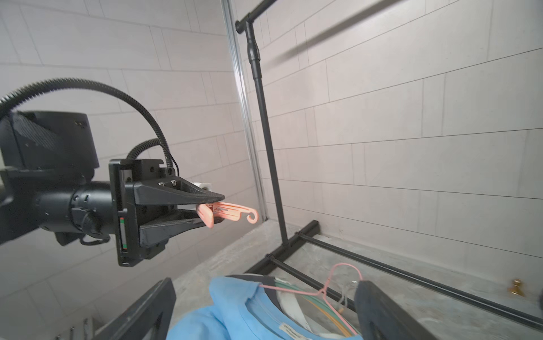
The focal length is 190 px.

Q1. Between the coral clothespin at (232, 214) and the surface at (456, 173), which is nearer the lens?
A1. the coral clothespin at (232, 214)

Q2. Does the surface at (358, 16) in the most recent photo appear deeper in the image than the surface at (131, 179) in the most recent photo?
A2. yes

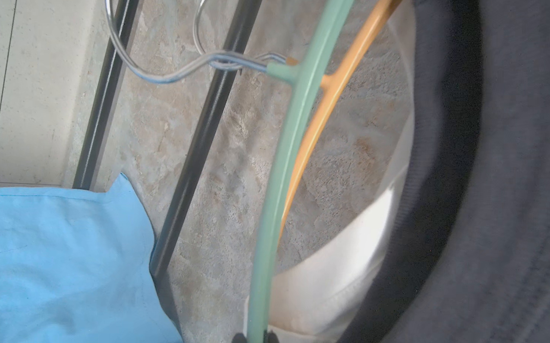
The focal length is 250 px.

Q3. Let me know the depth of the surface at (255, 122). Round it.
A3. 25 centimetres

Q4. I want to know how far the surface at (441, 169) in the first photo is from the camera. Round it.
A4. 47 centimetres

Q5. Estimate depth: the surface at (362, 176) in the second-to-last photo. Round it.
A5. 60 centimetres

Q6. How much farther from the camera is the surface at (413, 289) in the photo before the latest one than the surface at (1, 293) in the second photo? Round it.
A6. 26 centimetres

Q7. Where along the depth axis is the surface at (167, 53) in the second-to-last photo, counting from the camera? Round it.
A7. 67 centimetres

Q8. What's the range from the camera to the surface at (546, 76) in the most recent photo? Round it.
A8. 7 centimetres

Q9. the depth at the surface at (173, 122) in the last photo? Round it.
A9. 28 centimetres

